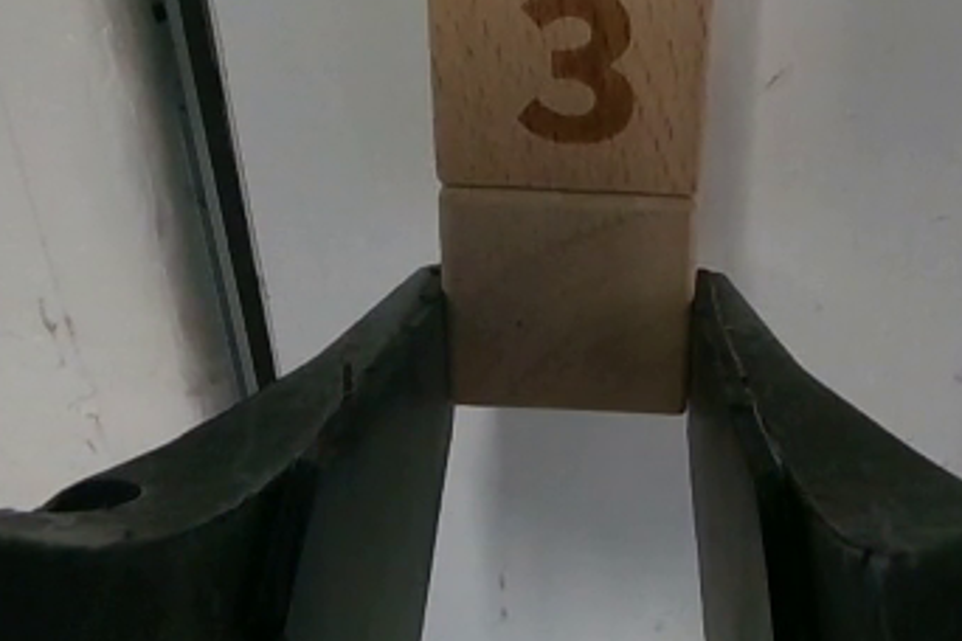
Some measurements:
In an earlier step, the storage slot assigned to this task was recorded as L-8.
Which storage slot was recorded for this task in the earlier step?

The recorded storage slot was L-8.

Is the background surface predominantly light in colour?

Yes, it is.

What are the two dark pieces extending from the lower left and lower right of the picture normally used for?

Gripping and holding objects.

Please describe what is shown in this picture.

Two dark gripper jaws are positioned on either side of a light wooden block shape, with a brown numeral 3 visible on the wooden face above, against a pale surface.

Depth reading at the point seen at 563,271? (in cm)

13.0 cm

